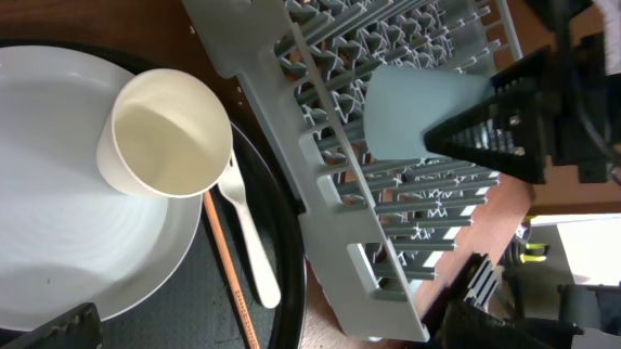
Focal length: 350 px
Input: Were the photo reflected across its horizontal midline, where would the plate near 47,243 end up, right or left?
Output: left
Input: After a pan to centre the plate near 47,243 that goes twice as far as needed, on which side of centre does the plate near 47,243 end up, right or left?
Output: right
